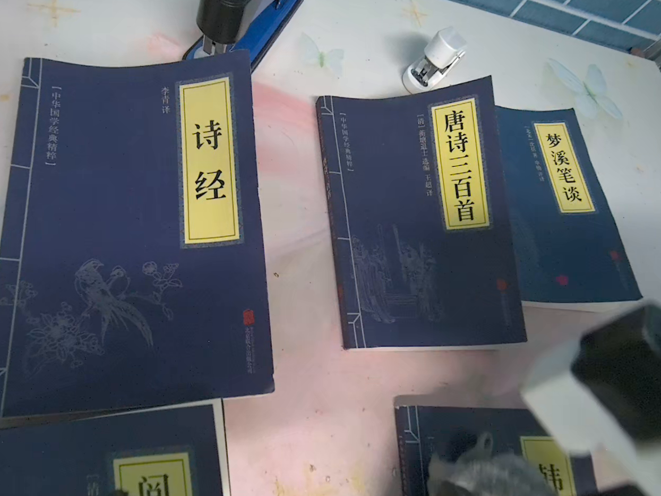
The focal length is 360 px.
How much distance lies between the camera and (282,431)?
183mm

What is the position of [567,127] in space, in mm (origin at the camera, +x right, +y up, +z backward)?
(213, 100, -371)

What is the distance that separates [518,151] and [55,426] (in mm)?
378

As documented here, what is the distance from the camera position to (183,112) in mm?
203

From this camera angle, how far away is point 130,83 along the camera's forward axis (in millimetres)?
205

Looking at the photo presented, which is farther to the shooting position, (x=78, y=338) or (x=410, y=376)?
(x=410, y=376)

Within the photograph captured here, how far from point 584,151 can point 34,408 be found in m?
0.442

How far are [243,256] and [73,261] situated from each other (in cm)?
8.4

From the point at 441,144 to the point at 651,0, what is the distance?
18.62 inches

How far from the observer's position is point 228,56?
0.691ft

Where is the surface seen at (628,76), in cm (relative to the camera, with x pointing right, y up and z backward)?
(37.8, 20.2, -54.2)

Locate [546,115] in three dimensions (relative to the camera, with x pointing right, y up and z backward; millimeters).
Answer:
(196, 111, -374)

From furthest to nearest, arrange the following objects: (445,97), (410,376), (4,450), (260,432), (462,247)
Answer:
(445,97)
(462,247)
(410,376)
(260,432)
(4,450)

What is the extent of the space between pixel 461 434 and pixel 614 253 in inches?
8.18

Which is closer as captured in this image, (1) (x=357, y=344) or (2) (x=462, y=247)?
(1) (x=357, y=344)

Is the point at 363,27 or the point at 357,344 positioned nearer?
the point at 357,344

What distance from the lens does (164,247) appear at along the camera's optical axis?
0.588ft

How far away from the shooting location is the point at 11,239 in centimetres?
15.4

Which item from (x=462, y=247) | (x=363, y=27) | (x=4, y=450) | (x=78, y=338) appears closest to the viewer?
(x=4, y=450)

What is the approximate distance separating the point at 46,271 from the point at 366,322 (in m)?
0.174

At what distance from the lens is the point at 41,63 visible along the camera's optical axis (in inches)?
7.59

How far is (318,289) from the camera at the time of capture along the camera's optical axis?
226 mm

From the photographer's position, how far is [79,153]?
0.600 feet
